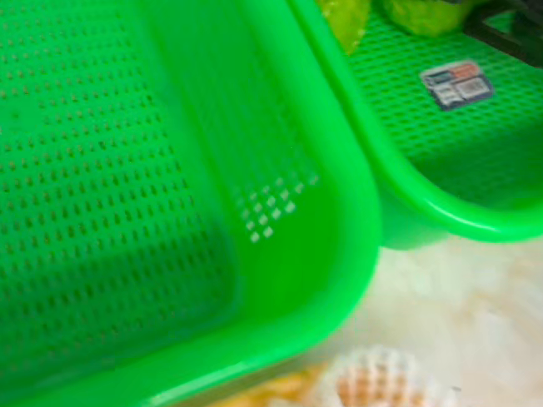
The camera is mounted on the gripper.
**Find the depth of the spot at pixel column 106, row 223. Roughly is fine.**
31 cm

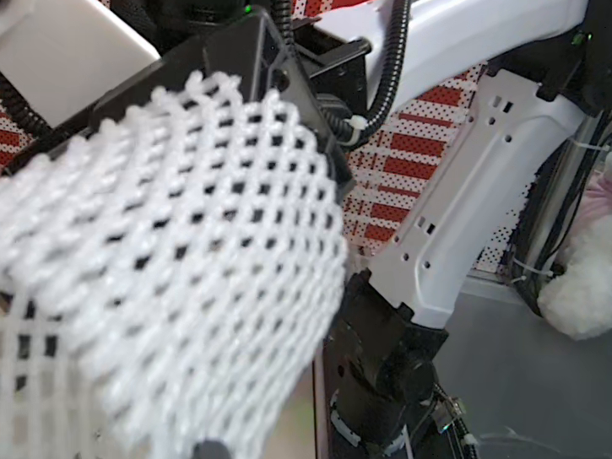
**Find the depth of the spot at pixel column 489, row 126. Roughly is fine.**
47 cm

